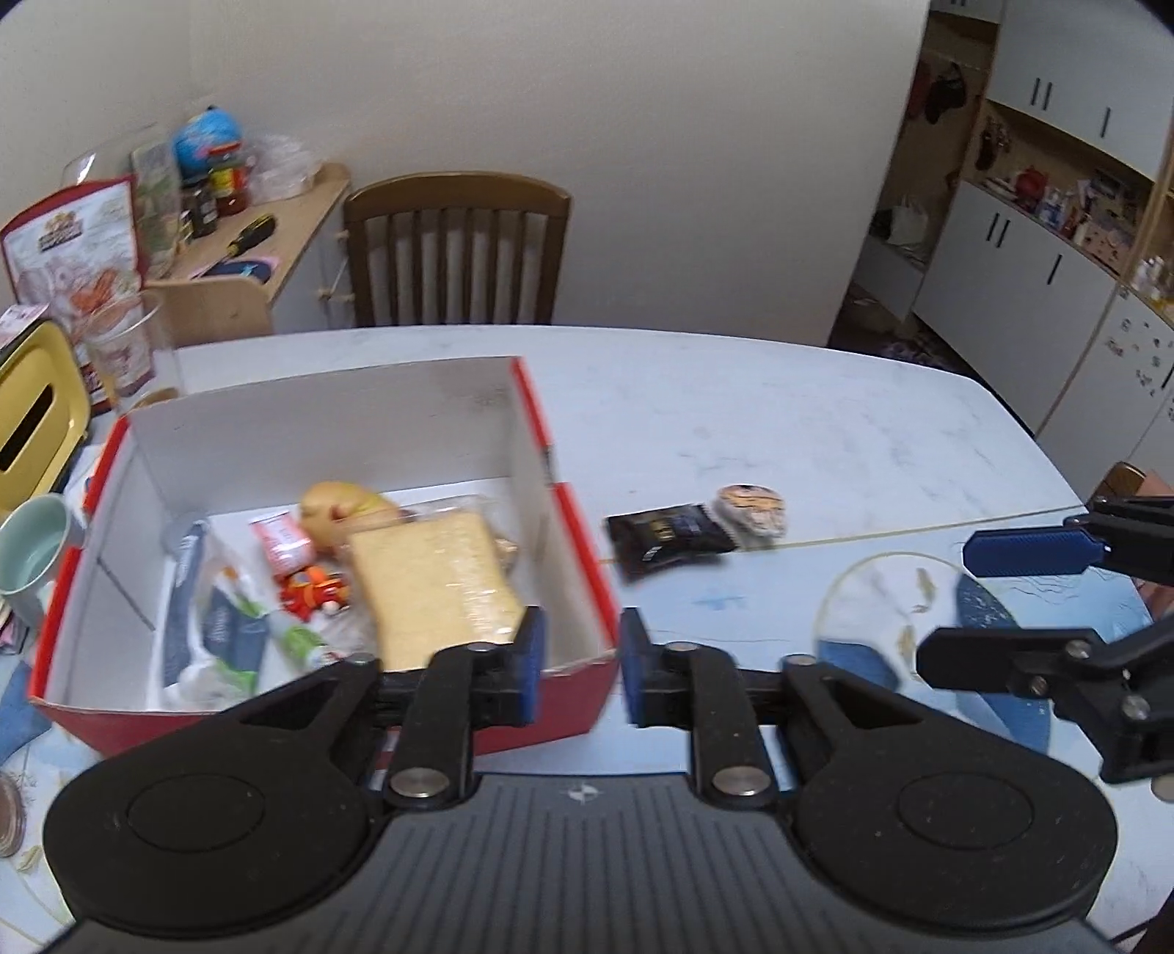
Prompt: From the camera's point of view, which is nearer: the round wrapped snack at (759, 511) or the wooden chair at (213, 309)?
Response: I'd say the round wrapped snack.

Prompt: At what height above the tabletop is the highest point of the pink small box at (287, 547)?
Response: Its top is 4.0 centimeters up.

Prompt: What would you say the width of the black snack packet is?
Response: 4.0 centimeters

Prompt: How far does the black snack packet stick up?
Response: It's 2.7 centimeters tall.

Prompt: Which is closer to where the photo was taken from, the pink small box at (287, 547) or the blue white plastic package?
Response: The closer one is the blue white plastic package.

